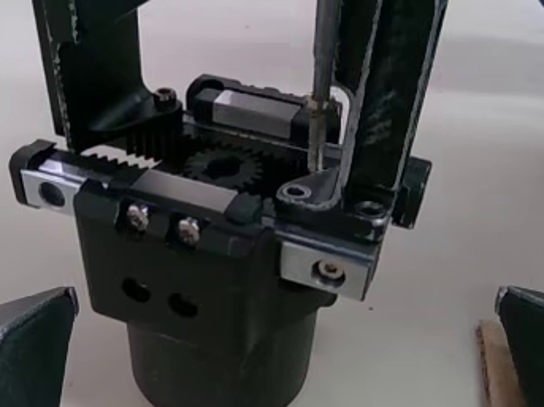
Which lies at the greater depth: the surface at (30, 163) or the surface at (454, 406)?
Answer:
surface at (454, 406)
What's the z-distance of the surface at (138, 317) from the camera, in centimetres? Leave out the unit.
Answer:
12.2
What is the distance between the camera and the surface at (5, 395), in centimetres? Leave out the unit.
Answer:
6.9
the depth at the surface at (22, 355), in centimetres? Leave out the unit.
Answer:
7.5
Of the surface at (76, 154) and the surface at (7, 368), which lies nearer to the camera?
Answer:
surface at (7, 368)
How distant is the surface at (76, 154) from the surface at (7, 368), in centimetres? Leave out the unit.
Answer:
6.9
